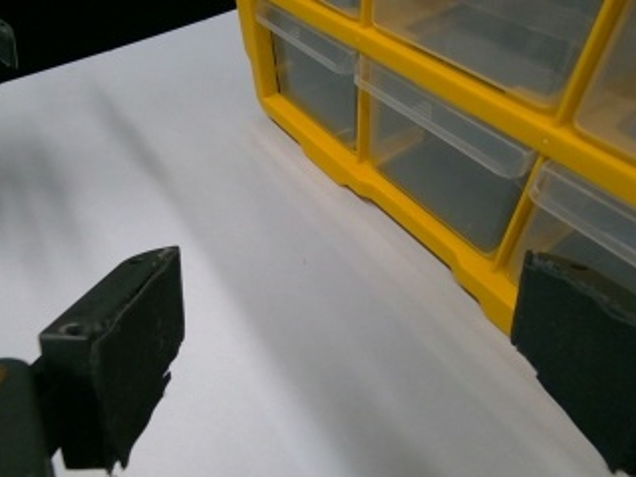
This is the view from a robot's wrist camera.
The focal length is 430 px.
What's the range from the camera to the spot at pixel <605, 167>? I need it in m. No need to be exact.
0.16
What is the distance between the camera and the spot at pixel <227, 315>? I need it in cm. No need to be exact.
26
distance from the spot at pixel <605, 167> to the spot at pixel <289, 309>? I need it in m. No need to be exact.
0.17
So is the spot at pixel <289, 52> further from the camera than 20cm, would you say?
yes
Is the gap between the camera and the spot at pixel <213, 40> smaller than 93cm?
yes
